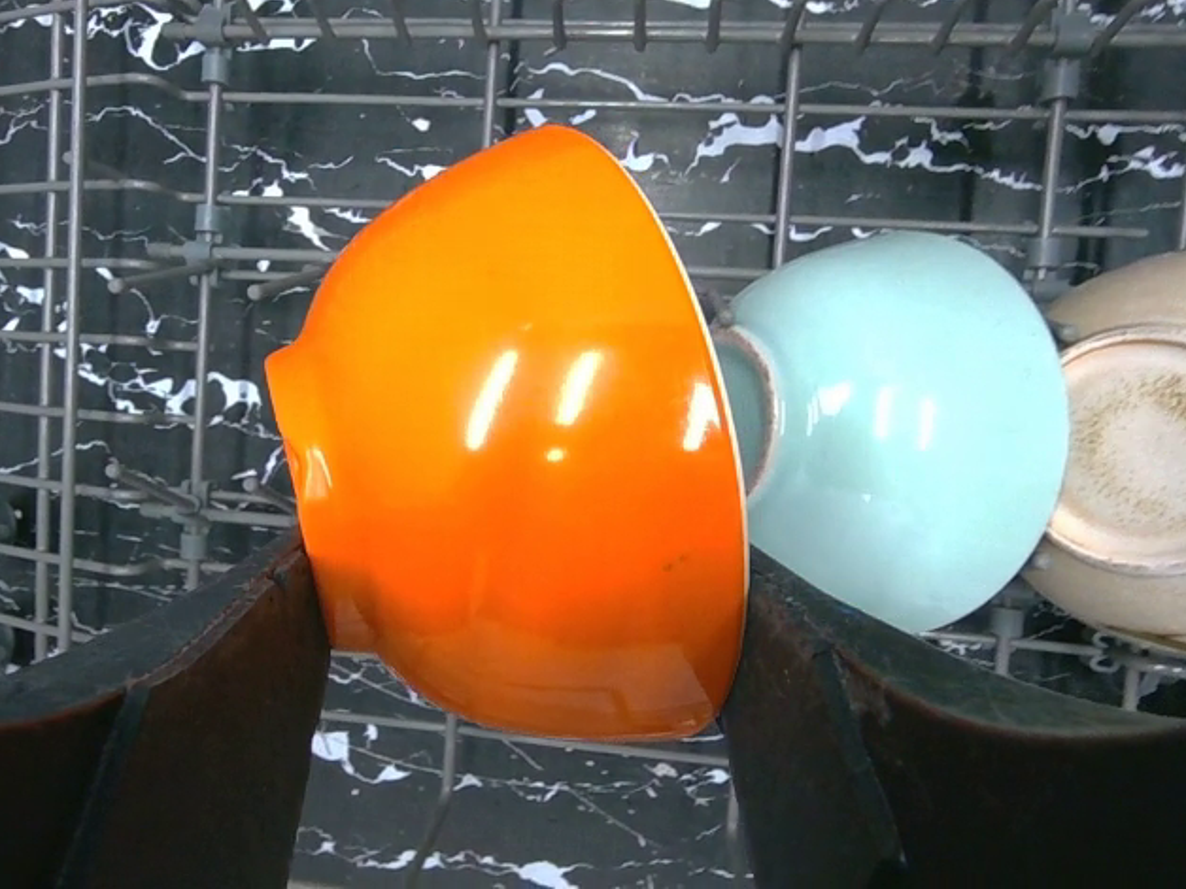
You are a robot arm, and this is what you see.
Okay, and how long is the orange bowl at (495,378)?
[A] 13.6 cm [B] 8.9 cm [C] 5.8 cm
B
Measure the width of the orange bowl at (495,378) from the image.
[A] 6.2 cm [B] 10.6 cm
A
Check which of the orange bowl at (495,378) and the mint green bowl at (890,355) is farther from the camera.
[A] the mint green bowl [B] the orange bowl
A
